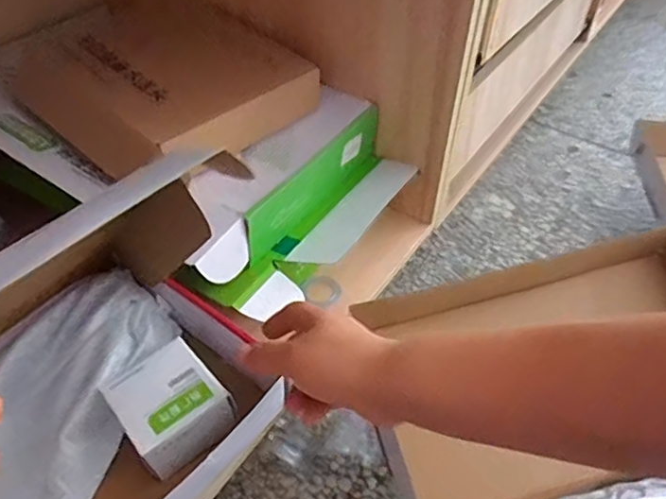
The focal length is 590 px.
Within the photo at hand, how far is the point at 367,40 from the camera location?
2.190 ft

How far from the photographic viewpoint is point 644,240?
638 millimetres

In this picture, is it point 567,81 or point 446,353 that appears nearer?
point 446,353

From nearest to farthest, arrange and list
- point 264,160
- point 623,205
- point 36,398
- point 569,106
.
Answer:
point 36,398 < point 264,160 < point 623,205 < point 569,106

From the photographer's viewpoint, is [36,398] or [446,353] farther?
[36,398]

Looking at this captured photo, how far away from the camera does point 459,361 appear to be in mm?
303

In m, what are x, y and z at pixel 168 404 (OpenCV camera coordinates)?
(-0.122, 0.116, 0.442)

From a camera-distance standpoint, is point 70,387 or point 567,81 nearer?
point 70,387

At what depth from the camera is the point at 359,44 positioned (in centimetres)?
67.7

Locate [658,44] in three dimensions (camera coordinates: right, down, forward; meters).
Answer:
(0.821, -0.516, 1.497)

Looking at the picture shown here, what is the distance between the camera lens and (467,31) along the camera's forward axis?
589 mm

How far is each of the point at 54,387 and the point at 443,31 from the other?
48.8 cm

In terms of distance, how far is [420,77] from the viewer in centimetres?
65.4

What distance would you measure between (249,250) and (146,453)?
219 millimetres

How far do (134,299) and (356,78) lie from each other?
0.364 m

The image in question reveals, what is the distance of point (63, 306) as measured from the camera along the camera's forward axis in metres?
0.509

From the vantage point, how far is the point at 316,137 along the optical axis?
0.653 meters

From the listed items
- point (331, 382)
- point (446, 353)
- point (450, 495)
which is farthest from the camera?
point (450, 495)

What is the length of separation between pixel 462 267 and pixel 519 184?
249mm

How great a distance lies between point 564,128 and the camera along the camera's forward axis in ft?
3.974

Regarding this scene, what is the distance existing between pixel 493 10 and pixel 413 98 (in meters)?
0.121

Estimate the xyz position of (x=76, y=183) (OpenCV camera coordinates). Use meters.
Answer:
(-0.249, -0.064, 0.585)

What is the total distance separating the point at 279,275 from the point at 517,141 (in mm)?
724
